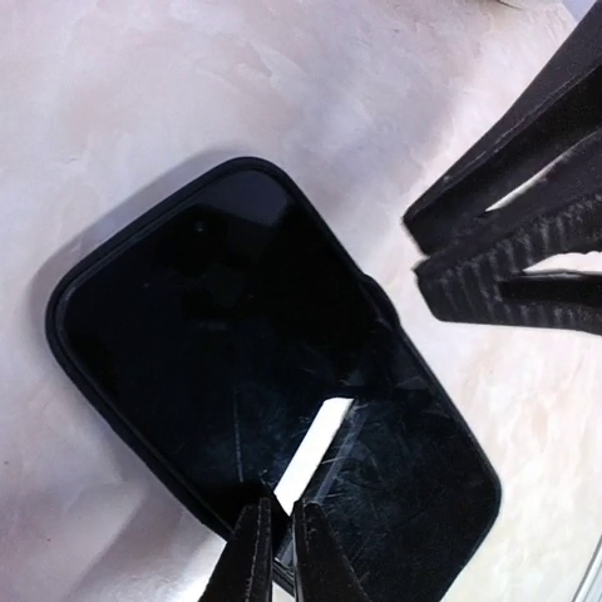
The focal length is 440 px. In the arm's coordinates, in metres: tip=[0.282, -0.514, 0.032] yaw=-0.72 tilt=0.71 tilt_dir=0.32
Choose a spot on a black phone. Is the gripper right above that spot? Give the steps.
Black phone: at (208, 329)
Where the gripper would land: (267, 510)
Offset right in the image ≈ -0.014 m
Offset up in the image ≈ 0.046 m
Image right, in the arm's axes = (cos(yaw), sin(yaw)) = (cos(-0.72), sin(-0.72)) = (0.752, -0.659)
Image up, in the arm's axes = (-sin(yaw), cos(yaw)) = (0.659, 0.752)
Move = offset right × image right + offset up × image up = -0.014 × (0.752, -0.659) + 0.046 × (0.659, 0.752) = (0.020, 0.044) m
New position = tip + move = (0.282, -0.514) + (0.020, 0.044) = (0.302, -0.470) m
Distance to move = √(0.020² + 0.044²) = 0.048 m
Lined up (within 0.02 m)? 0.048 ≥ 0.02, so no
